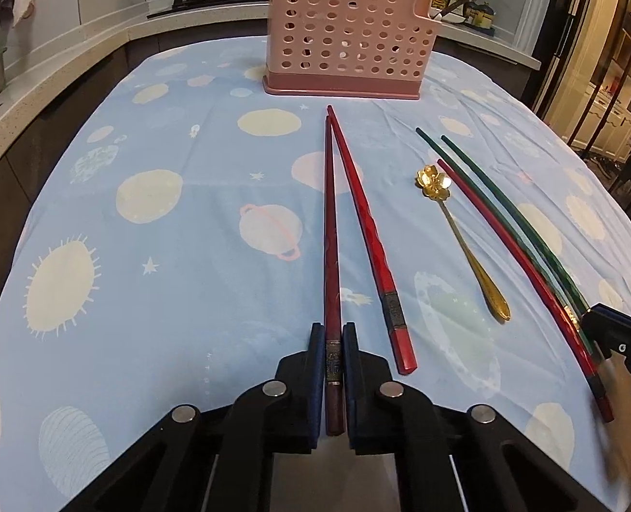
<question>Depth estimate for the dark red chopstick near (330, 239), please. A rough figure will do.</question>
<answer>6 in</answer>
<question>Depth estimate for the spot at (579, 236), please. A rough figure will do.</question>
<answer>7 in</answer>
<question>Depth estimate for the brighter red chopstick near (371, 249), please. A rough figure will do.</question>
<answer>6 in</answer>
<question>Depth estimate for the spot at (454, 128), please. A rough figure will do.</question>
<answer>11 in</answer>
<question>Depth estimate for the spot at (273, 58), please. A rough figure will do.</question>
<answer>10 in</answer>
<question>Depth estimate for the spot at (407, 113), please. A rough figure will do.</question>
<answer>11 in</answer>
